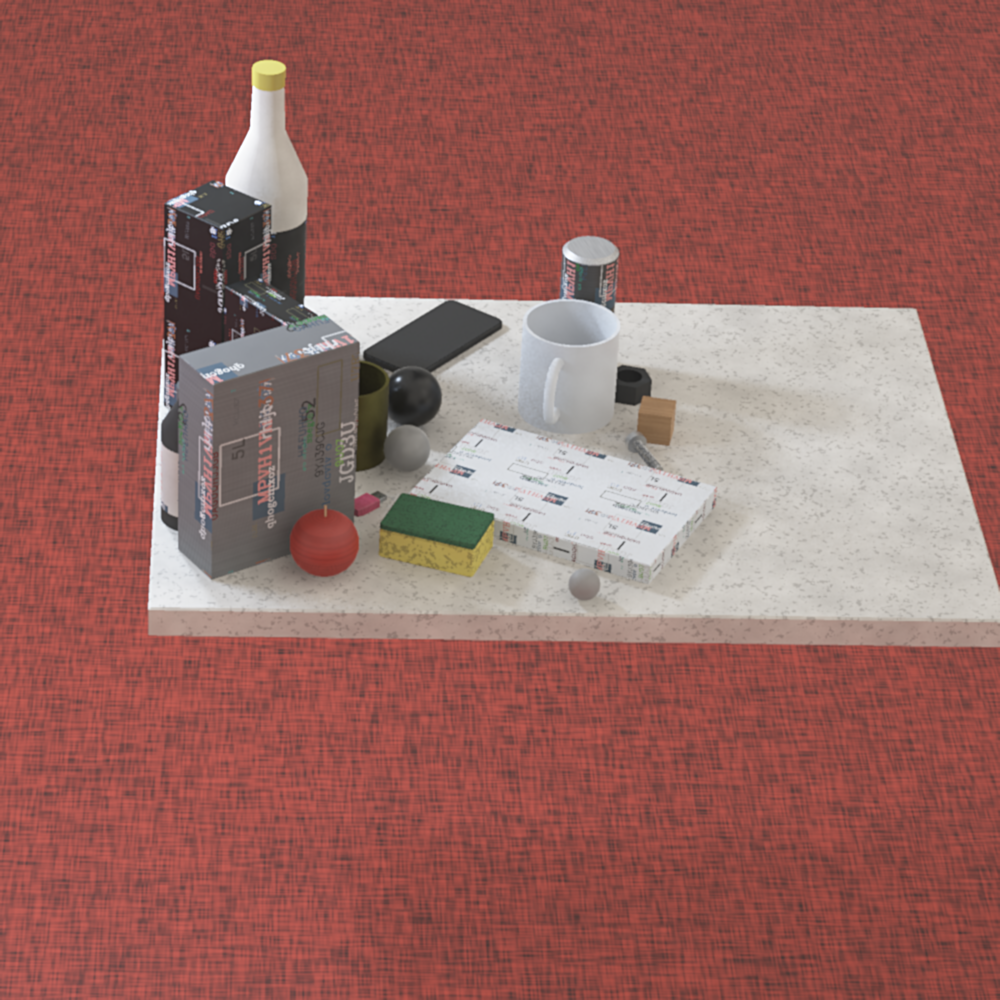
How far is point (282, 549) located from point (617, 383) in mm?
422

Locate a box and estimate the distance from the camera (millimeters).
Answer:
[571,499], 3327 millimeters

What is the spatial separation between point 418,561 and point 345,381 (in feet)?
0.575

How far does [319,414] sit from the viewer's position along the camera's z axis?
3206 mm

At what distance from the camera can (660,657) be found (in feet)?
13.998

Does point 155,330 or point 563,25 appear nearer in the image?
point 155,330

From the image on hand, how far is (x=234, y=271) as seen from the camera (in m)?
3.358

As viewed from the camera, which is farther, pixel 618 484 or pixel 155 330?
pixel 155 330

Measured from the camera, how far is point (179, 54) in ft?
18.250

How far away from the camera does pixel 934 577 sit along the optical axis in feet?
10.783

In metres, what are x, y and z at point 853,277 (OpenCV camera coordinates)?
(0.483, -0.304, 5.072)

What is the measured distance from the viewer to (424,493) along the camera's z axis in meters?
3.324

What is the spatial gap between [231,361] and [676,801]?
1.071 m

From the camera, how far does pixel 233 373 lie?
3136mm

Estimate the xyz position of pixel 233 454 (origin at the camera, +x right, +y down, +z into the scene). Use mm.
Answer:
(-227, -39, 3170)

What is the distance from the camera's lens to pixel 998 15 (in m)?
5.833

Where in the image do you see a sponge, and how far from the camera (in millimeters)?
(436, 534), 3239 millimeters

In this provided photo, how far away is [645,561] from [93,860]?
2.986 ft

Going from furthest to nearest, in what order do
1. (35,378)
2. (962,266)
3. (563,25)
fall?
(563,25) > (962,266) > (35,378)
